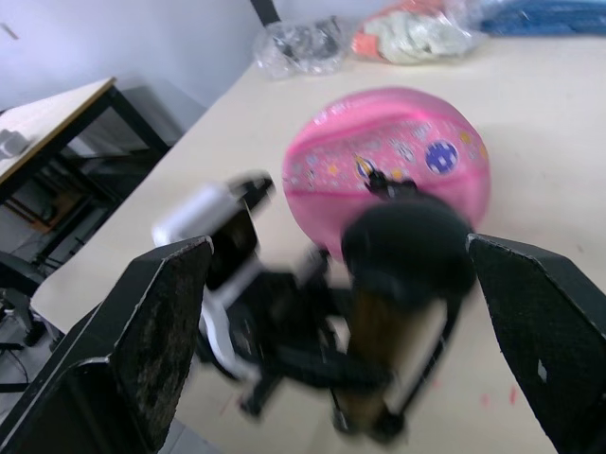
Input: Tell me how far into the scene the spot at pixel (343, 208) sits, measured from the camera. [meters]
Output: 0.317m
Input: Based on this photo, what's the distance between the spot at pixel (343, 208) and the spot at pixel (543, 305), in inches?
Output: 9.8in
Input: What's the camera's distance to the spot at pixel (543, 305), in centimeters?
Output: 7.1cm
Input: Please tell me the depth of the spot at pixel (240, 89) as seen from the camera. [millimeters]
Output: 855mm
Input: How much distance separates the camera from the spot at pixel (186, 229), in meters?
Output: 0.192m
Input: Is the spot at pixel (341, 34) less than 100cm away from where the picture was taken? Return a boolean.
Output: true
